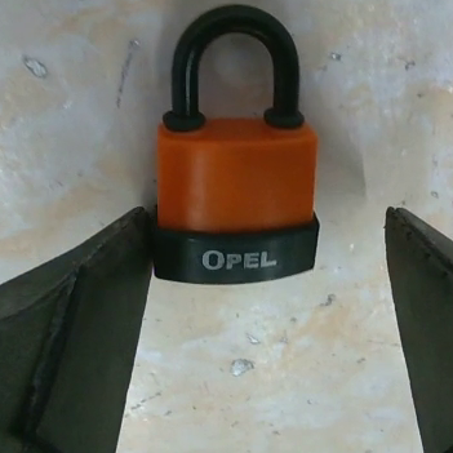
Input: how far from the orange padlock at 236,176 are the gripper tips right now
Output: 2.7 centimeters.
